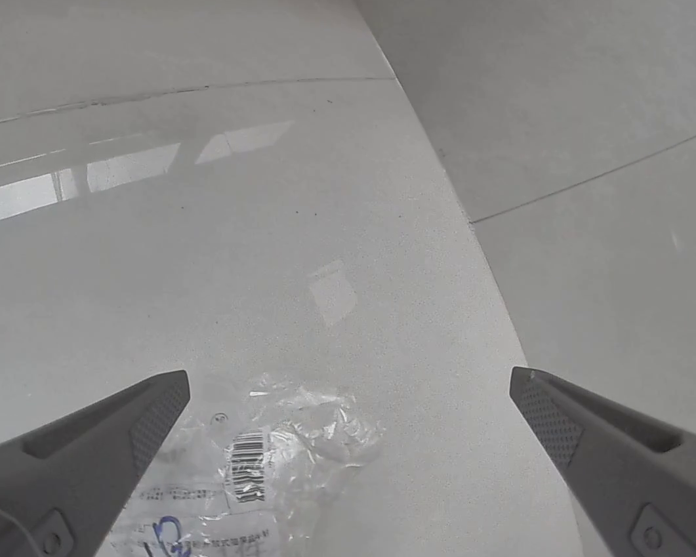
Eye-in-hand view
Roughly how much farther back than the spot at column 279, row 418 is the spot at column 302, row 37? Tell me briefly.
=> By about 66 millimetres.
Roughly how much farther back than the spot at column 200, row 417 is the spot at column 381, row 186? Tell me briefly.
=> By about 125 millimetres.
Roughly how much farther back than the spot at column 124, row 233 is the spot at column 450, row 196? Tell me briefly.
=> By about 214 millimetres.
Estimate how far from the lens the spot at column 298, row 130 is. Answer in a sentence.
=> I'd estimate 241 millimetres.
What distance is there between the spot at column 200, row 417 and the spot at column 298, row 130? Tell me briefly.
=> About 204 millimetres apart.
